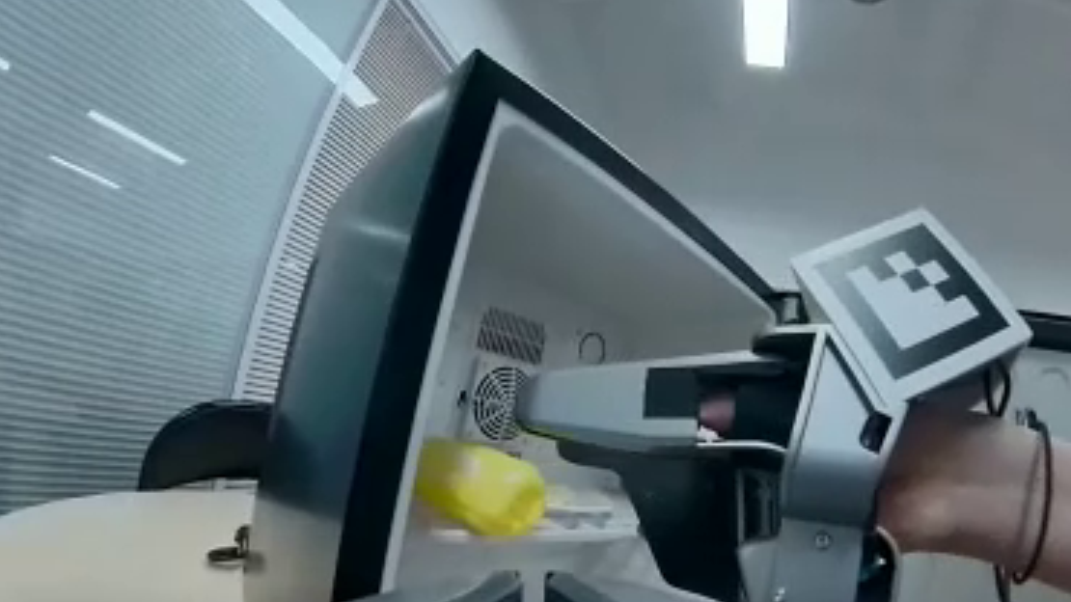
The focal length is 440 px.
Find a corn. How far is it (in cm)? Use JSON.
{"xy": [479, 487], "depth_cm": 24.5}
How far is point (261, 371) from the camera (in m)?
1.115
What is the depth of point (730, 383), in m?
0.148
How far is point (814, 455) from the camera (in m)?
0.114
